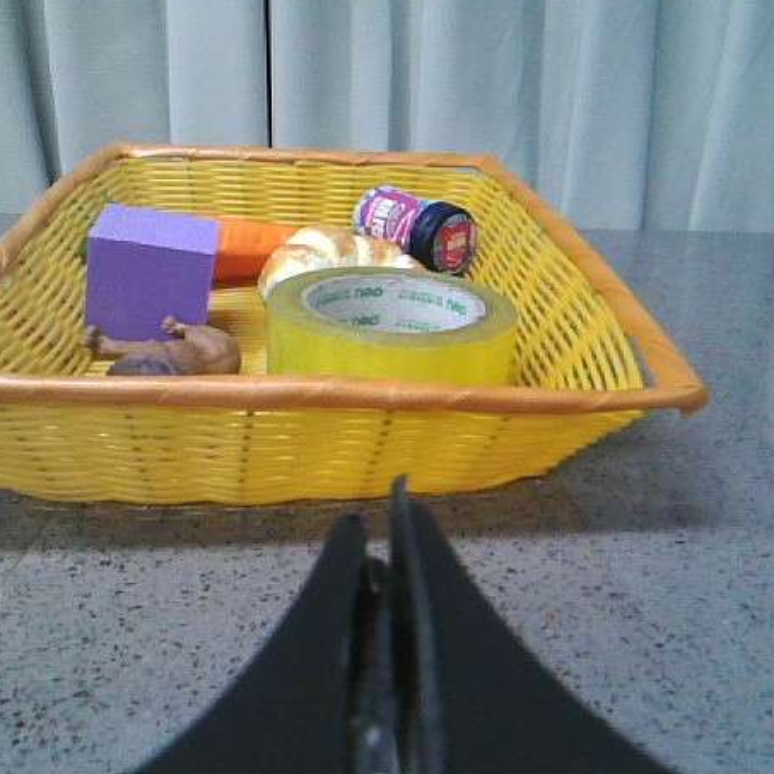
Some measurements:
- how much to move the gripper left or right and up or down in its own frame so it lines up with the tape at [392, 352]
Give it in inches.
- You'd move 0.2 inches right and 1.8 inches down.
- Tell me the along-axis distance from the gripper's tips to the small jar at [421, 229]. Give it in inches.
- 16.8 inches along the approach axis.
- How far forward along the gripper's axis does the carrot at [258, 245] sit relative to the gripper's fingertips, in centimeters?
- About 41.7 centimeters along the axis.
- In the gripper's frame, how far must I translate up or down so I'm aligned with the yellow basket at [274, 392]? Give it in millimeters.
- Go 38 millimeters down.
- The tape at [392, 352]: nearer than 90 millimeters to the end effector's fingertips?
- No
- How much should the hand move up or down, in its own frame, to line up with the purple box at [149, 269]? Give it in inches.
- It's 1.6 inches down.
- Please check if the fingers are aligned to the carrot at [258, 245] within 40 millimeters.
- No
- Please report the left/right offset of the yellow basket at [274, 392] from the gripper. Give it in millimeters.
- From here, 34 millimeters left.
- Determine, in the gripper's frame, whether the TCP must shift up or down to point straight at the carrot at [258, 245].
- Shift down.
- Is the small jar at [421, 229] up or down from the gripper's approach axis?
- It's down in the gripper's frame.
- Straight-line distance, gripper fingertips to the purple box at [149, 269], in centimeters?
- About 32.6 centimeters.
